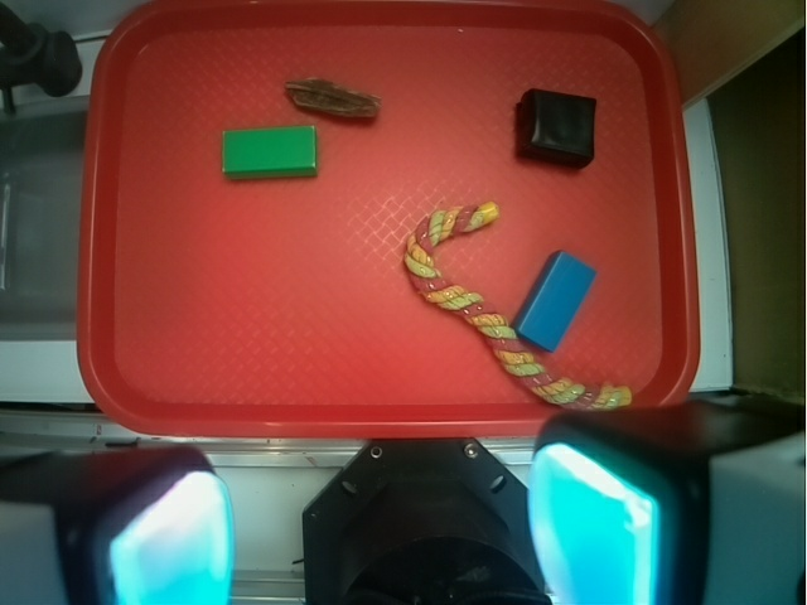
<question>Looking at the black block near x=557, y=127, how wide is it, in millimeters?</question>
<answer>49 mm</answer>
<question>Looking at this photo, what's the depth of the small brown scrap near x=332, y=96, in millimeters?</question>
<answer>270 mm</answer>
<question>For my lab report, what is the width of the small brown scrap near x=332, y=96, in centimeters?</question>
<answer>2.1 cm</answer>
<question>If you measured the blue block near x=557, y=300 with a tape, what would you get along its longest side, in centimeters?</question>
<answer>6.1 cm</answer>
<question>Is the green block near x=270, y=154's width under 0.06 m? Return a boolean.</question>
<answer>True</answer>
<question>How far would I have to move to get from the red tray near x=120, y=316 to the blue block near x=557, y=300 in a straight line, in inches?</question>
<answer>11.0 in</answer>
